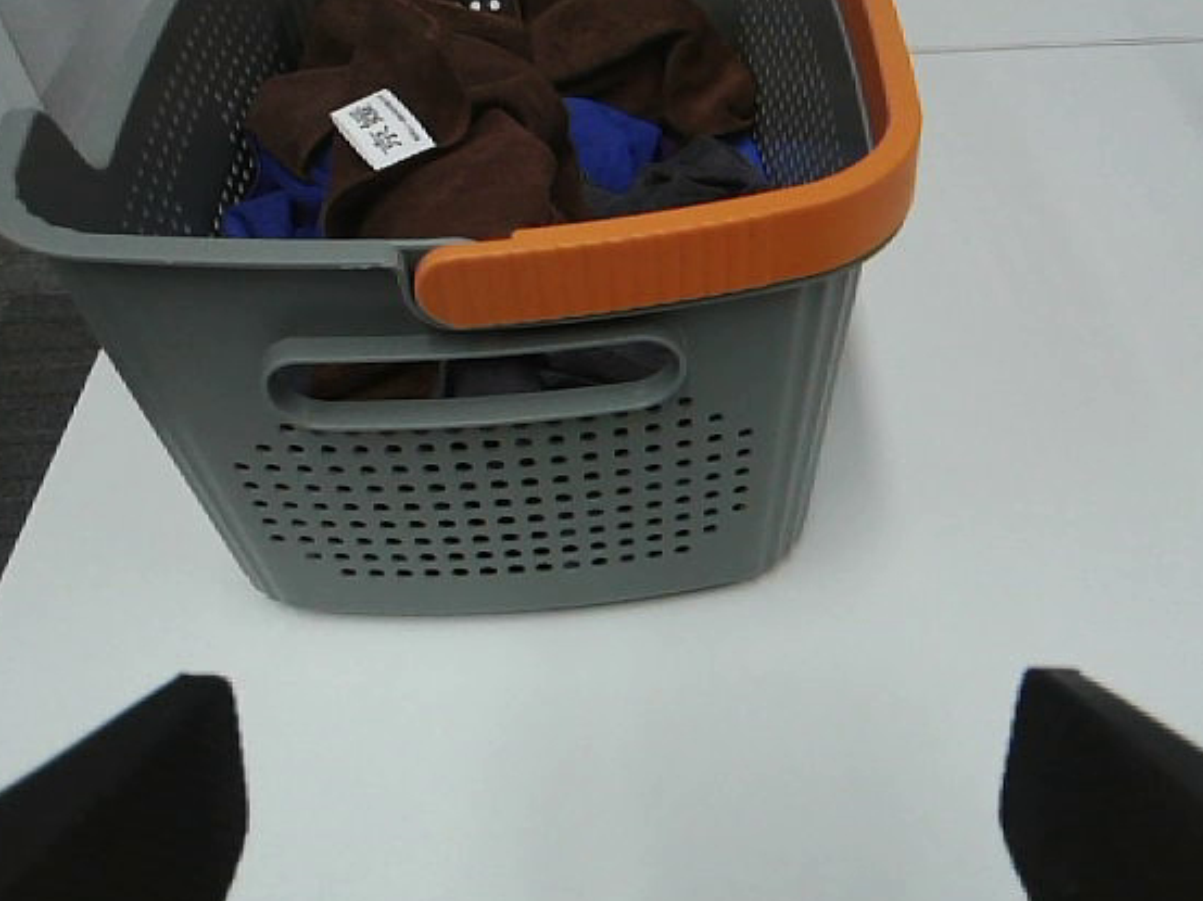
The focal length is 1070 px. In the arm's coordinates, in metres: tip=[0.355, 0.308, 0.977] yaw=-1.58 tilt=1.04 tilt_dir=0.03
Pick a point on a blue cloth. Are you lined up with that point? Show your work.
Blue cloth: at (604, 148)
Going straight down, the gripper lands: below the image
Error right in the image ≈ -0.016 m
Error up in the image ≈ 0.384 m
Image right, in the arm's axes = (cos(yaw), sin(yaw)) = (cos(-1.58), sin(-1.58)) = (-0.009, -1.000)
Image up, in the arm's axes = (-sin(yaw), cos(yaw)) = (1.000, -0.009)
Move = error right × image right + error up × image up = -0.016 × (-0.009, -1.000) + 0.384 × (1.000, -0.009) = (0.384, 0.013) m
Goal = tip + move = (0.355, 0.308) + (0.384, 0.013) = (0.739, 0.321) m
Length of the move = √(0.384² + 0.013²) = 0.384 m
Lined up (within 0.02 m)? 0.384 ≥ 0.02, so no
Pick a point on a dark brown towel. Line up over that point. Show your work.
Dark brown towel: at (487, 90)
Going straight down, the gripper lands: below the image
Error right in the image ≈ -0.060 m
Error up in the image ≈ 0.341 m
Image right, in the arm's axes = (cos(yaw), sin(yaw)) = (cos(-1.58), sin(-1.58)) = (-0.009, -1.000)
Image up, in the arm's axes = (-sin(yaw), cos(yaw)) = (1.000, -0.009)
Move = error right × image right + error up × image up = -0.060 × (-0.009, -1.000) + 0.341 × (1.000, -0.009) = (0.342, 0.057) m
Goal = tip + move = (0.355, 0.308) + (0.342, 0.057) = (0.697, 0.365) m
Length of the move = √(0.342² + 0.057²) = 0.347 m
Lined up already (within 0.02 m)? 0.347 ≥ 0.02, so no
